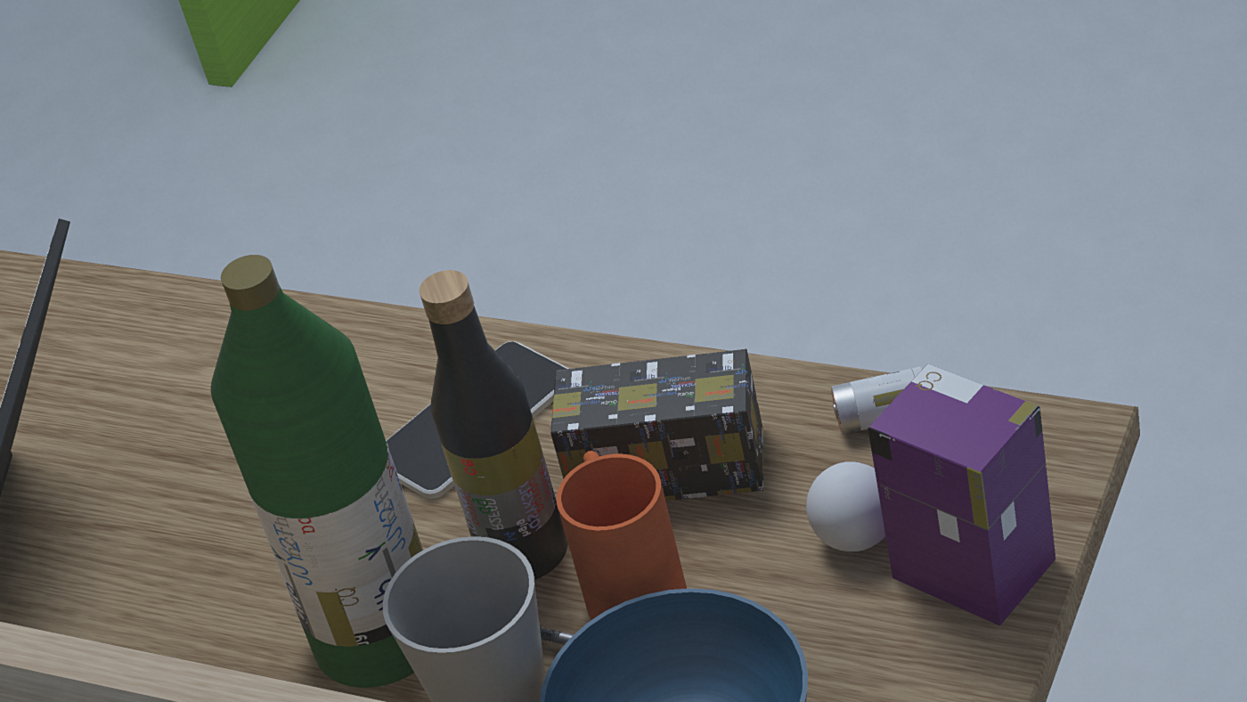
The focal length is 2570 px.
* **nearer of the ball at (x=846, y=507) and the spot at (x=1072, y=390):** the ball at (x=846, y=507)
* **lens-to-bottle at (x=489, y=431) distance:** 1.58 m
* **the mug at (x=623, y=547) depth (from camera):** 1.57 m
* **camera depth of the battery at (x=868, y=398):** 1.70 m
* **measured depth of the spot at (x=211, y=371):** 1.89 m
* **greater camera distance (the spot at (x=1242, y=526), the spot at (x=729, y=419)):** the spot at (x=1242, y=526)
* **closer to camera (the spot at (x=1107, y=552) vs the spot at (x=1014, y=518)):** the spot at (x=1014, y=518)
